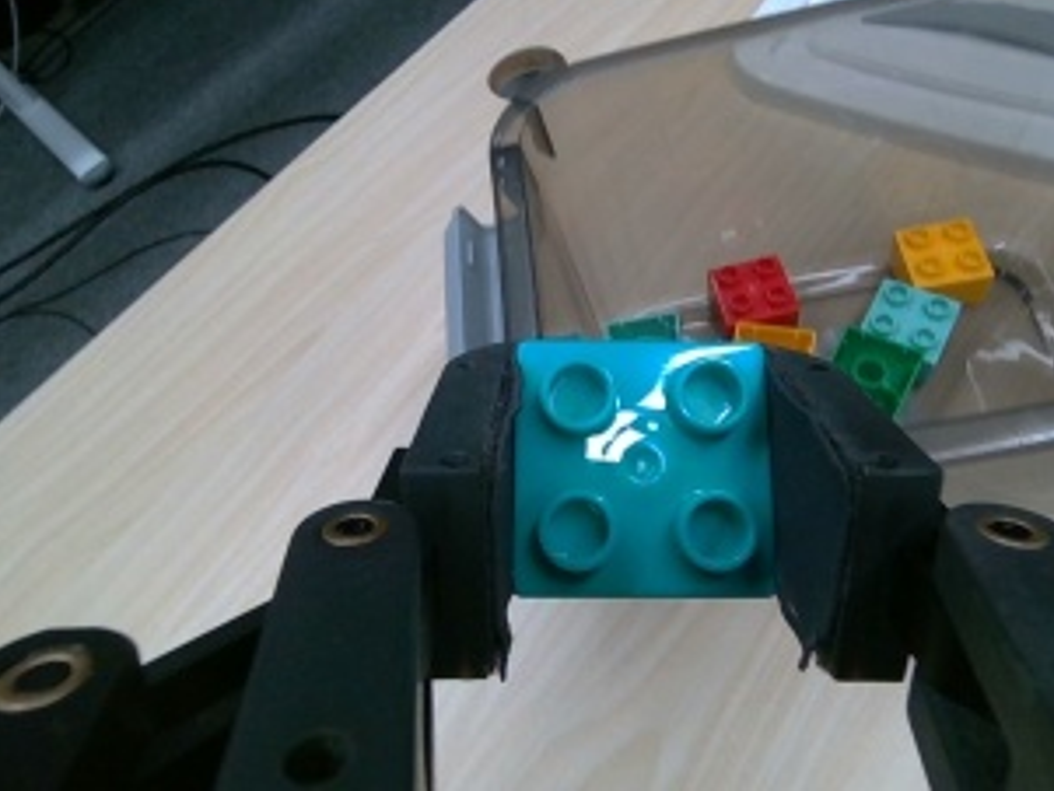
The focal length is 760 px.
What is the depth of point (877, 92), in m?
0.28
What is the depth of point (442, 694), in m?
0.29
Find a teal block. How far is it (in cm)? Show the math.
Position in the image: (639, 421)
Opposite edges: (644, 344), (644, 596)
Span in the image = 596 - 344 = 252 px
Physical span: about 3.2 cm
Depth = focal length * physical span / span in the image = 760 * 3.2 / 252 = 9.7 cm
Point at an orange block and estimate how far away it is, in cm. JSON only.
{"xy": [940, 257], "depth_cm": 32.0}
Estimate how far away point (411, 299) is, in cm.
39.2
